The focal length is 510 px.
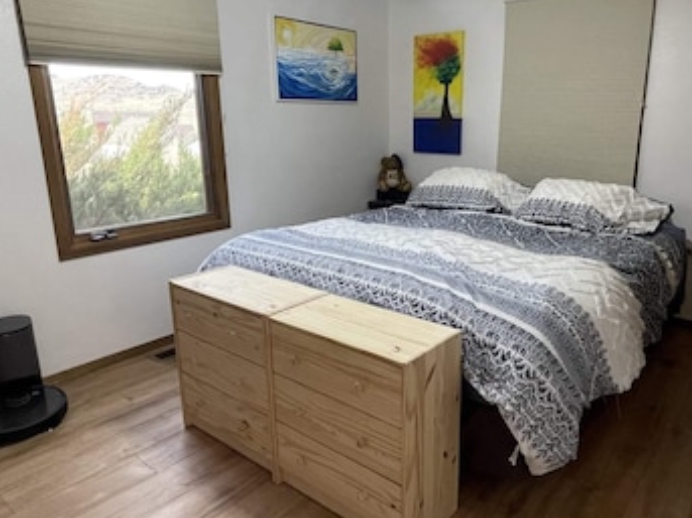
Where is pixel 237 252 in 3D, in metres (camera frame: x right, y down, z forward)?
(-0.48, -0.03, 2.47)

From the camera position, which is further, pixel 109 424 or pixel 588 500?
pixel 109 424

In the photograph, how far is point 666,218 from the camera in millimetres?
2655

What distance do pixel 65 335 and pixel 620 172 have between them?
328cm

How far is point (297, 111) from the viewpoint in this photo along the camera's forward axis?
3.57 meters

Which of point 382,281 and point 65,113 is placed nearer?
point 382,281

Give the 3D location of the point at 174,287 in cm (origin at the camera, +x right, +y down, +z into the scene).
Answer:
(-66, 11, 219)

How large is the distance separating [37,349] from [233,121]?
62.5 inches

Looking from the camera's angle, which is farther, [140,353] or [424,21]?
[424,21]

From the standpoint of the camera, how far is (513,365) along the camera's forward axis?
1.49m

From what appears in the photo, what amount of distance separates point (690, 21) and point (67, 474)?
3.73 meters

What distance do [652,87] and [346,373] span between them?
2.61m

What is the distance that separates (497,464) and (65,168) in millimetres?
2467

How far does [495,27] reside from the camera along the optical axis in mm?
3372

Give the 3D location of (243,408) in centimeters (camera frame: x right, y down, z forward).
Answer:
(-37, 56, 204)

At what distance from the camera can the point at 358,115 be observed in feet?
13.0

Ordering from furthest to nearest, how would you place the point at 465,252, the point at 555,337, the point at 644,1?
the point at 644,1 → the point at 465,252 → the point at 555,337

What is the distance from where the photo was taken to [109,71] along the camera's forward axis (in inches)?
111

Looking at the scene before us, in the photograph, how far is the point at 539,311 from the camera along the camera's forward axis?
1610 mm

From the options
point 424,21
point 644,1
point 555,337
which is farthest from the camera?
point 424,21

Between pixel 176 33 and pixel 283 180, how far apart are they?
1104 millimetres

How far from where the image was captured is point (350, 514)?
172 cm

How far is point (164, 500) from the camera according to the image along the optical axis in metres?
1.95
